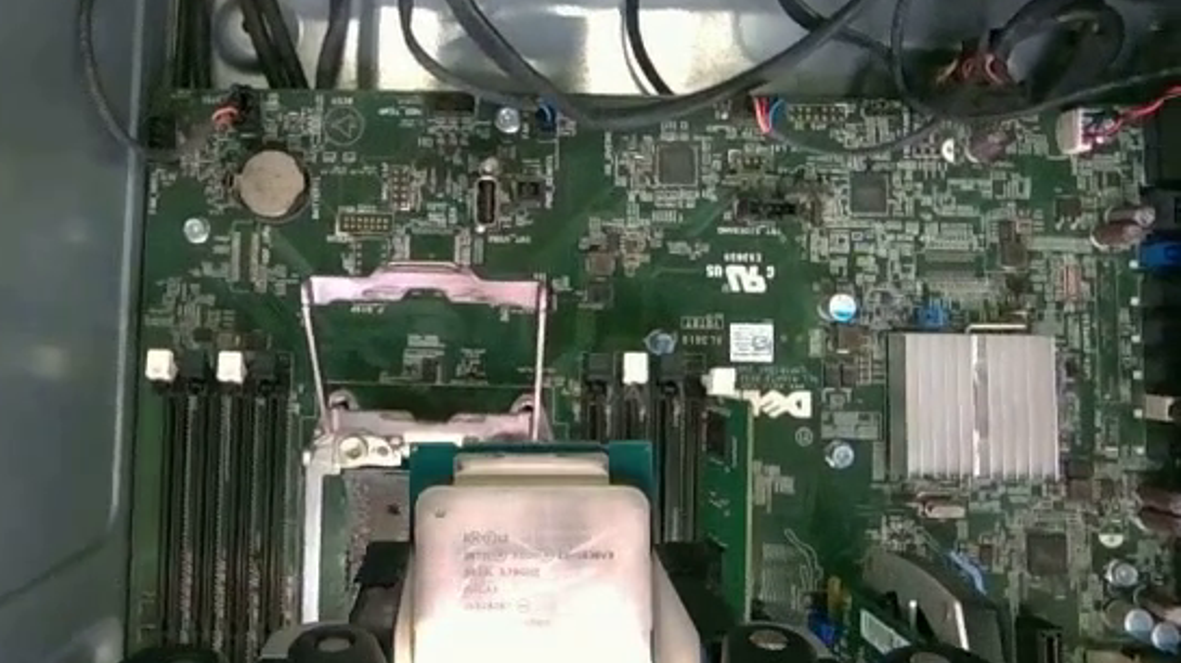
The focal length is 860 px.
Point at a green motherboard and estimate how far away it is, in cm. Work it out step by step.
Pixel: (701, 248)
Edge pixels: (183, 375), (1140, 414)
Apparent span = √((1140 - 183)² + (414 - 375)²) = 958 px
True span ≈ 28.1 cm
Distance from the camera = focal length · true span / apparent span = 860 · 28.1 / 958 = 25.2 cm
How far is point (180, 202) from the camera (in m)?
0.263
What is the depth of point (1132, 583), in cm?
24.8
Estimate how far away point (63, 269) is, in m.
0.220
